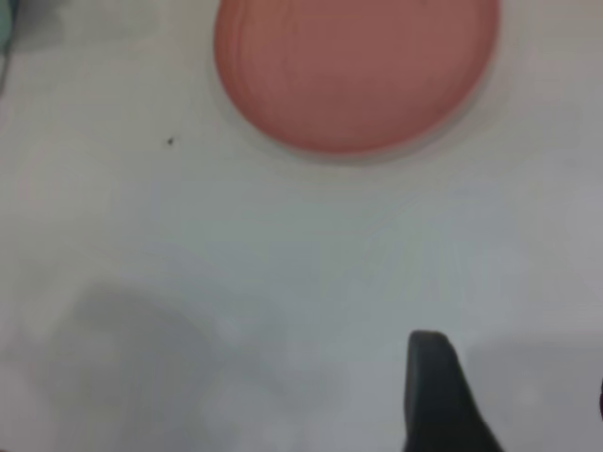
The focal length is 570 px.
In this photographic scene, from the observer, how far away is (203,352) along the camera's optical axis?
39.0cm

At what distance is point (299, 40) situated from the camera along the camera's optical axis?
429mm

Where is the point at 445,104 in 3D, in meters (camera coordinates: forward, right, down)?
(0.386, 0.100, -0.085)

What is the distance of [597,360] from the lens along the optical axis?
1.075 feet

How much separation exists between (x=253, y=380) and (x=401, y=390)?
95 millimetres

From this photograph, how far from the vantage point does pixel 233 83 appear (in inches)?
16.95

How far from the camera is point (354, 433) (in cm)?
35.2

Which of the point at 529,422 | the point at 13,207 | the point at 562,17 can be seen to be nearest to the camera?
the point at 529,422

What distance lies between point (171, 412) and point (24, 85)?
1.004 feet

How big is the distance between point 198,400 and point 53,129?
0.833 feet

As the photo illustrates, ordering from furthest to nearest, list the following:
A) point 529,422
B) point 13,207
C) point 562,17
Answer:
point 13,207
point 562,17
point 529,422

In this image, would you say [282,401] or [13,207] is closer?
[282,401]

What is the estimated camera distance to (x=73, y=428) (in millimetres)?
403

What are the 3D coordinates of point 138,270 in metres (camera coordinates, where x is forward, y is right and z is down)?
(0.419, -0.115, 0.029)

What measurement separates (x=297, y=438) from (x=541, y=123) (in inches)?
9.98

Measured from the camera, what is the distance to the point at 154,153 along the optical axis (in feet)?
1.45

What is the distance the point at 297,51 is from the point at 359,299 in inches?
7.54

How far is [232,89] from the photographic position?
428 millimetres

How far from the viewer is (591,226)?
1.140 ft

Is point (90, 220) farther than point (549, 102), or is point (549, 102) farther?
point (90, 220)

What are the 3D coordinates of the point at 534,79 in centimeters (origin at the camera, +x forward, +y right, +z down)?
(38.1, 15.7, -10.0)

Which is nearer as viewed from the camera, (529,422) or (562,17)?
(529,422)

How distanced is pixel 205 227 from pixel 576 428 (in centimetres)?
26.5
